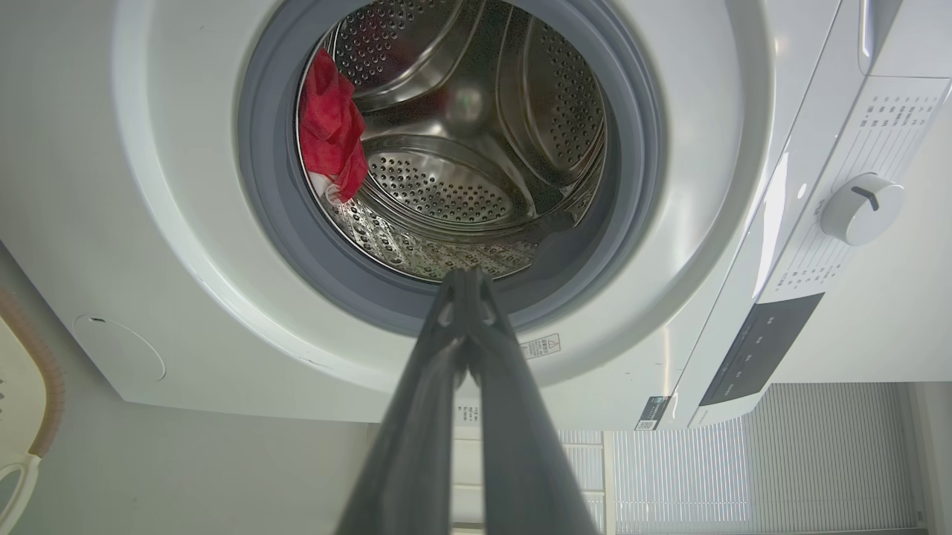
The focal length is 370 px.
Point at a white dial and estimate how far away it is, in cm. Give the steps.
Position in the image: (862, 207)
Edge pixels: (846, 242), (879, 176)
Size in the image = √((879 - 846)² + (242 - 176)²) = 74 px
True size ≈ 5.5 cm
Distance = focal length · true size / size in the image = 370 · 5.5 / 74 = 27.5 cm
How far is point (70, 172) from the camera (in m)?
0.29
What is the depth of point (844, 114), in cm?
24.8
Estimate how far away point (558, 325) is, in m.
0.38
